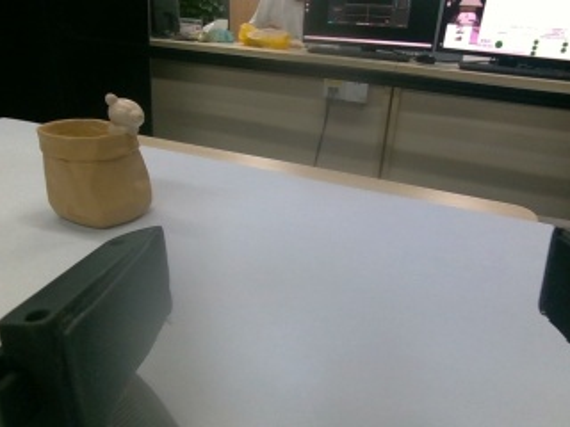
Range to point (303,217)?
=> 37.5 cm
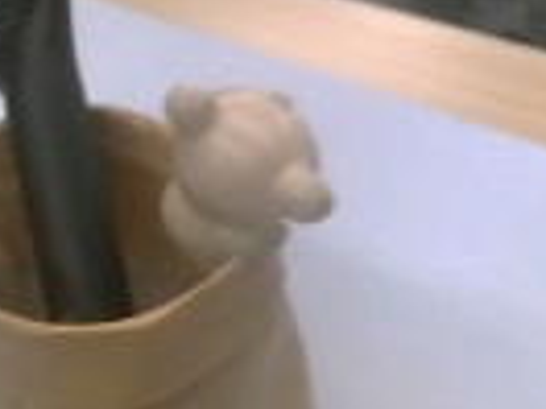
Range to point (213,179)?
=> 16.1 cm
